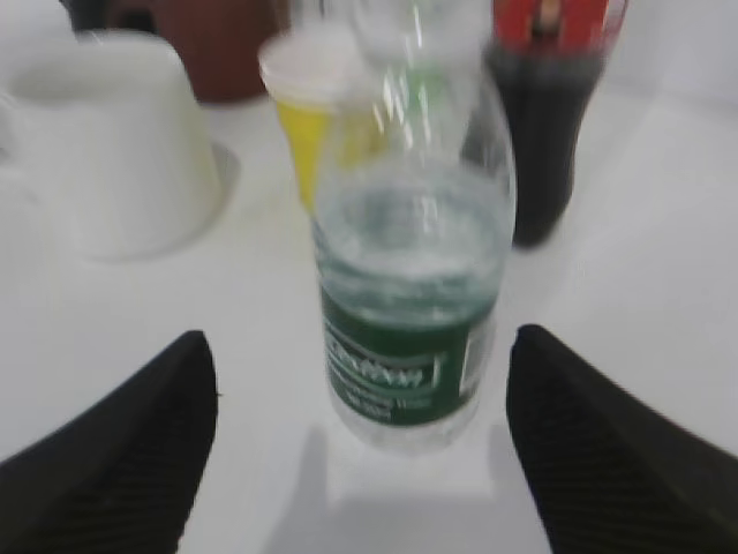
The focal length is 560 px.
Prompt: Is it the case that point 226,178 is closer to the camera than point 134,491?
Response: No.

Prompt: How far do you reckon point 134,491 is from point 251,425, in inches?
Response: 5.6

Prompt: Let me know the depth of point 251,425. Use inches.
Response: 8.7

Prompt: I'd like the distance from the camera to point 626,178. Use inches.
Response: 13.7

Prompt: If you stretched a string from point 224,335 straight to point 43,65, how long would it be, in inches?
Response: 6.5

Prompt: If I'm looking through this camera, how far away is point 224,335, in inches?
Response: 10.1

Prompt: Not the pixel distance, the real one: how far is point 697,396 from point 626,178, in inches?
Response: 6.4

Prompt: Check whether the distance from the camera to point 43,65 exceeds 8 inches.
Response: Yes.

